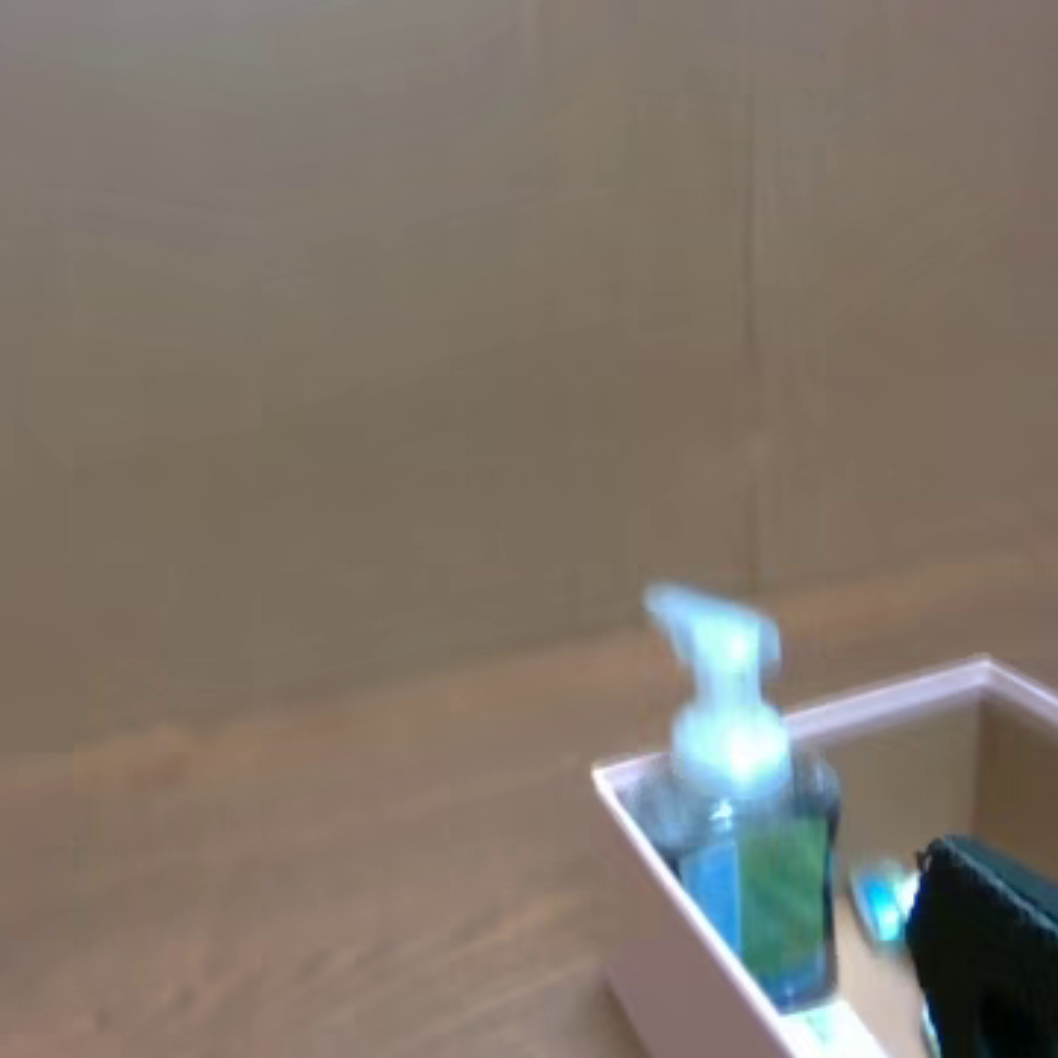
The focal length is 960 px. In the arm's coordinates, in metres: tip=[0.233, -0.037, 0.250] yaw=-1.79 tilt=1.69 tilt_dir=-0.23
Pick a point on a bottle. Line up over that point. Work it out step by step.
Bottle: at (733, 809)
Spot straight below the gripper: below the image
Error right in the image ≈ 0.082 m
Error up in the image ≈ 0.203 m
Image right, in the arm's axes = (cos(yaw), sin(yaw)) = (cos(-1.79), sin(-1.79)) = (-0.217, -0.976)
Image up, in the arm's axes = (-sin(yaw), cos(yaw)) = (0.976, -0.217)
Move = error right × image right + error up × image up = 0.082 × (-0.217, -0.976) + 0.203 × (0.976, -0.217) = (0.180, -0.124) m
Goal = tip + move = (0.233, -0.037) + (0.180, -0.124) = (0.413, -0.161) m
Length of the move = √(0.180² + (-0.124)²) = 0.219 m
Lined up before moving (within 0.02 m)? 0.219 ≥ 0.02, so no
